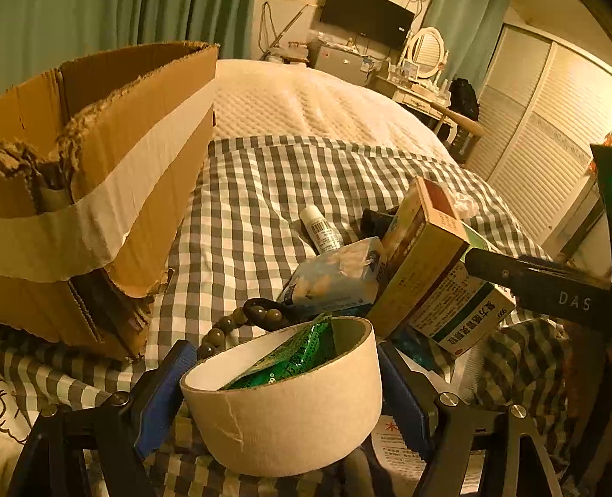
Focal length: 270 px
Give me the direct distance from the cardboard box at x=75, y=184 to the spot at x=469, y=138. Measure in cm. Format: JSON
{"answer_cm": 260.9}
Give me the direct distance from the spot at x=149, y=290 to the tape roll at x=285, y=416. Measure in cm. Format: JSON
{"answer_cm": 8.8}
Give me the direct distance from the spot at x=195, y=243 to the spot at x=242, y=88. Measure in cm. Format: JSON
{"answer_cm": 28.2}
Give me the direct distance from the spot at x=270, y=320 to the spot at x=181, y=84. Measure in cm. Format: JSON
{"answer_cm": 16.3}
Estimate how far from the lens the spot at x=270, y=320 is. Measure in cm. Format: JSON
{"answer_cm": 18.0}
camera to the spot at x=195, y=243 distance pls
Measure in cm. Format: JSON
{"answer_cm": 20.8}
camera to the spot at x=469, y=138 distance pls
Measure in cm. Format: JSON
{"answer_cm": 193.9}
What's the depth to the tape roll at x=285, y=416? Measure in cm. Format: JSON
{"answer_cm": 5.8}
